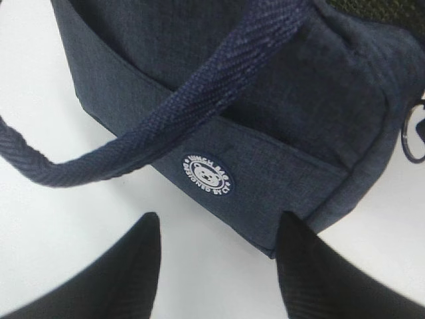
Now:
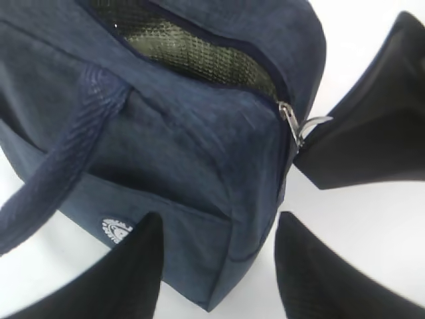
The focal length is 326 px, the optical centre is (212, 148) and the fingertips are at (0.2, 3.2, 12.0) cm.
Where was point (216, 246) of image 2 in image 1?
[315, 197]
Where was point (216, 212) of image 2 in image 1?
[333, 162]
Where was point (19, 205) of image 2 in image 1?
[151, 132]
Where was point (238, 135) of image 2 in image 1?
[408, 77]
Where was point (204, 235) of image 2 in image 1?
[309, 184]
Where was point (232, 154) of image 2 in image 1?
[402, 97]
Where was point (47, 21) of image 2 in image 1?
out of view
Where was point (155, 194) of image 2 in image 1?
[266, 134]
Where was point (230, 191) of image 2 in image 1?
[381, 139]
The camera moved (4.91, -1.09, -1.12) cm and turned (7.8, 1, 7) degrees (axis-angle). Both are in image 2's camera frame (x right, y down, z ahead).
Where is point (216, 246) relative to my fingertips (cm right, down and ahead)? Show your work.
In image 1: (315, 197)
Lens distortion: small
Without the rotation = (315, 197) rotated by (-7.8, -1, -7) degrees = (320, 230)
Parallax in x = 320 − 216 = 104 px
Pixels from centre = 320 − 212 = 108 px
Depth = (focal length × move right − pixels from centre × move ahead) / parallax = (326 × 4.91 − 108 × (-1.12)) / 104 = (1600.66 − (-120.96)) / 104 = 1721.62 / 104 = 16.6 cm
Right of the camera = (x − centre x) × depth / focal length = (216 − 212) × 16.6 / 326 = 0.2 cm
Down from the camera = (y − centre y) × depth / focal length = (246 − 148) × 16.6 / 326 = 5.0 cm
From the fingertips = (right, down, depth) − fingertips = (0.2, 5.0, 16.6) − (0.2, 3.2, 12.0) = (0.0, 1.8, 4.6) cm
Would the fingertips close on that exact spot? no
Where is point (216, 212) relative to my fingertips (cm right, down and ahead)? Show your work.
In image 1: (333, 162)
Lens distortion: small
Without the rotation = (333, 162) rotated by (-7.8, -1, -7) degrees = (332, 192)
Parallax in x = 332 − 216 = 116 px
Pixels from centre = 332 − 212 = 120 px
Depth = (focal length × move right − pixels from centre × move ahead) / parallax = (326 × 4.91 − 120 × (-1.12)) / 116 = (1600.66 − (-134.4)) / 116 = 1735.06 / 116 = 15.0 cm
Right of the camera = (x − centre x) × depth / focal length = (216 − 212) × 15.0 / 326 = 0.2 cm
Down from the camera = (y − centre y) × depth / focal length = (212 − 148) × 15.0 / 326 = 2.9 cm
From the fingertips = (right, down, depth) − fingertips = (0.2, 2.9, 15.0) − (0.2, 3.2, 12.0) = (0.0, -0.3, 3.0) cm
Would the fingertips close on that exact spot? no
